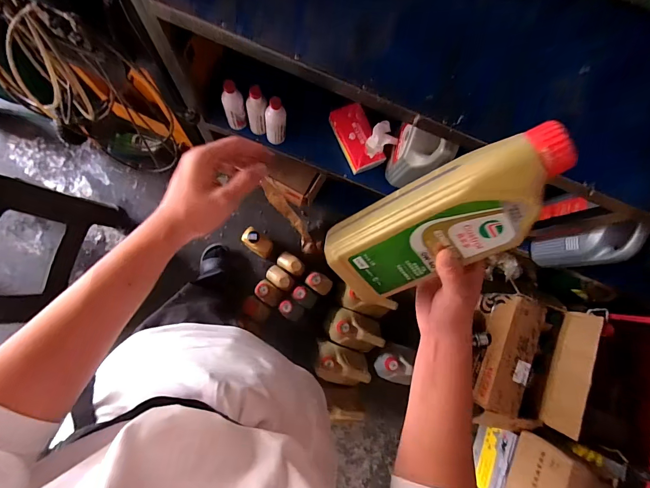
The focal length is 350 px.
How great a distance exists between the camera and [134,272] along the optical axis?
0.328 meters

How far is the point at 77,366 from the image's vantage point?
32.2 cm

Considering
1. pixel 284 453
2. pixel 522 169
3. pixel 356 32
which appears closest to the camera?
pixel 522 169

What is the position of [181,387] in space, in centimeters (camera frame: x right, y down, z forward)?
(-15.6, 15.6, 37.9)

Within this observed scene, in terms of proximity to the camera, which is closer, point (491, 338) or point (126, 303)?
point (126, 303)

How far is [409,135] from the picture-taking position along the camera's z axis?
2.791 feet

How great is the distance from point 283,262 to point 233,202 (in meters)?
0.896

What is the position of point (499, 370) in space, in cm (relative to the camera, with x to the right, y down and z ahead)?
(62.4, 45.3, 123.9)

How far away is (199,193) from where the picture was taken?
1.116 feet

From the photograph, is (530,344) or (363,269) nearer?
(363,269)

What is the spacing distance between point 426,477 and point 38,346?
0.390 meters

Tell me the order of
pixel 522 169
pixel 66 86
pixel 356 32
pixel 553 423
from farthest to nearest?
pixel 553 423
pixel 66 86
pixel 356 32
pixel 522 169

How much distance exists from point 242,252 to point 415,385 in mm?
1086

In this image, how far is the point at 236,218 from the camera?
4.633 ft

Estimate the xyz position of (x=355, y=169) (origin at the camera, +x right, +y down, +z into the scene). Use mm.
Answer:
(84, -207, 962)

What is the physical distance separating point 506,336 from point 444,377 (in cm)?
103.0

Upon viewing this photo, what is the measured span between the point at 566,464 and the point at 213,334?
3.853 feet

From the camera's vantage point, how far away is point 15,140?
1.345 m

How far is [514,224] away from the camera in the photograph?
0.312 meters

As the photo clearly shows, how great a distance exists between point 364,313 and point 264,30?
3.101ft

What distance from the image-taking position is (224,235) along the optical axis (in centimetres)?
139.1

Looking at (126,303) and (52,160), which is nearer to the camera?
(126,303)

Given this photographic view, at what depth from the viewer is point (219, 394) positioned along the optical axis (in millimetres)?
372
